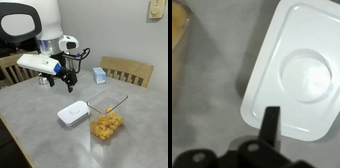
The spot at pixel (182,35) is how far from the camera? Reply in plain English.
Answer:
Approximately 31.0 cm.
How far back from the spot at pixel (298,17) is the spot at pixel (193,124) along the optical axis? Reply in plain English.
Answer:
Something like 10.3 cm.
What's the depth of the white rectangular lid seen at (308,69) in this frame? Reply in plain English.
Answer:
The depth is 31.7 cm.
